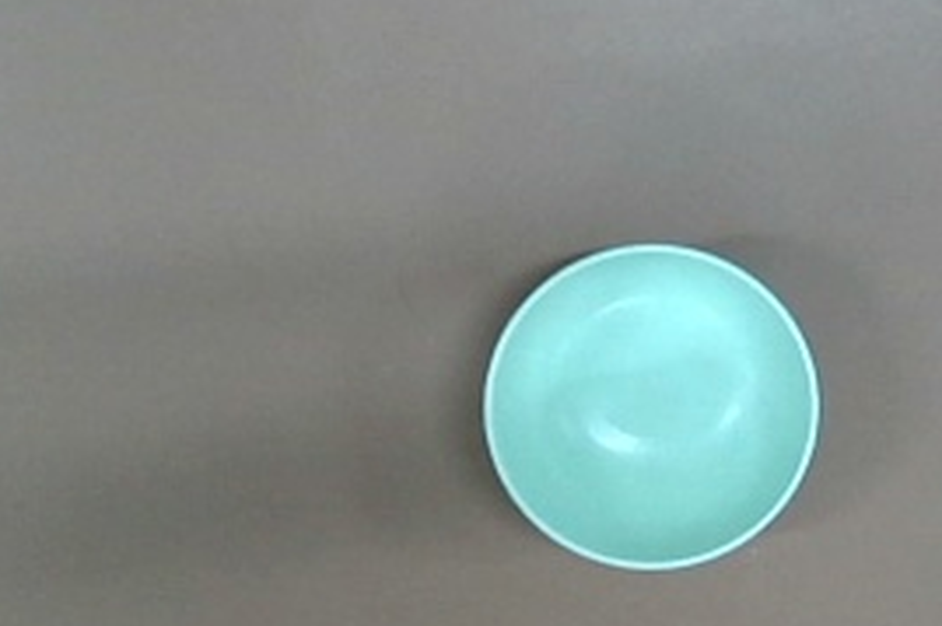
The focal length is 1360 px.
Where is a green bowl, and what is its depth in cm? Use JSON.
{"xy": [649, 400], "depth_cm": 59.4}
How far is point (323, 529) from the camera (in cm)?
60.1
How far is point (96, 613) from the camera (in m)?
0.604
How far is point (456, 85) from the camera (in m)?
0.577
